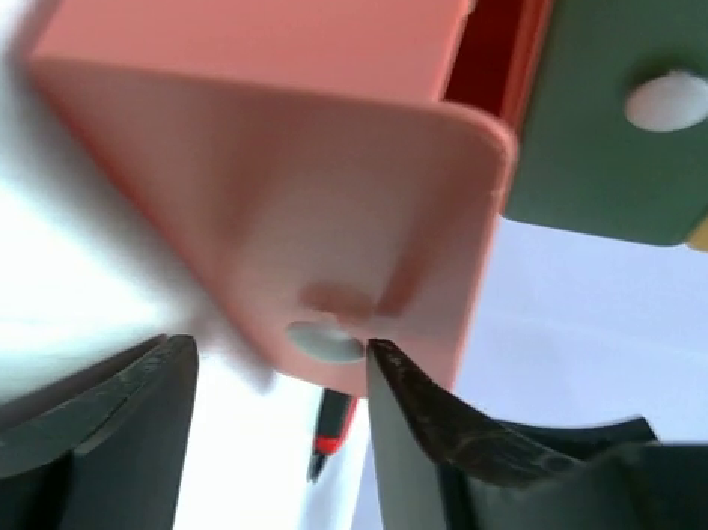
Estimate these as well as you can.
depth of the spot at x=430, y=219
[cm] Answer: 9.2
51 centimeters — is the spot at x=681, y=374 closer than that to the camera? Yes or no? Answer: no
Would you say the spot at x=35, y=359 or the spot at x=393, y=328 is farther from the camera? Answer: spot at x=393, y=328
